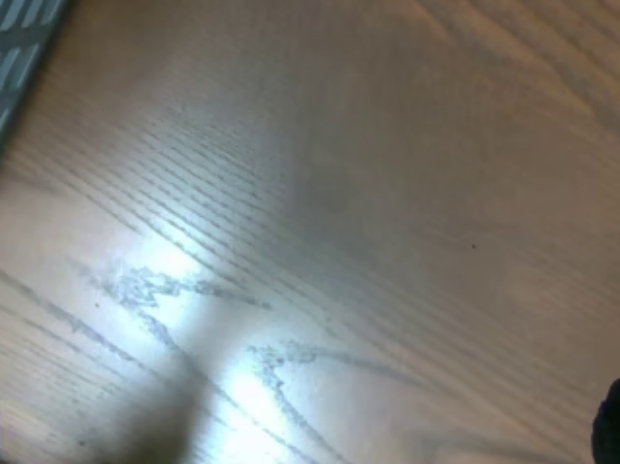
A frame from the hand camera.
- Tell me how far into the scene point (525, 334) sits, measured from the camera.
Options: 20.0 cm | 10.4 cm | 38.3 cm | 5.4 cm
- 38.3 cm
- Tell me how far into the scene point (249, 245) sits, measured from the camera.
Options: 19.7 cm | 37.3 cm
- 37.3 cm
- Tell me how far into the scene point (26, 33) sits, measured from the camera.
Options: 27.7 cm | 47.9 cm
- 27.7 cm
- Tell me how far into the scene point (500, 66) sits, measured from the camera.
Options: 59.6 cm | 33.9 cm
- 33.9 cm
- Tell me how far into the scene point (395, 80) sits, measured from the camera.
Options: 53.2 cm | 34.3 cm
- 34.3 cm
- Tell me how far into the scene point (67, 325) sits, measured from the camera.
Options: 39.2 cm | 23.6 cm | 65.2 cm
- 39.2 cm
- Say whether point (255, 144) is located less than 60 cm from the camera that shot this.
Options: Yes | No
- Yes
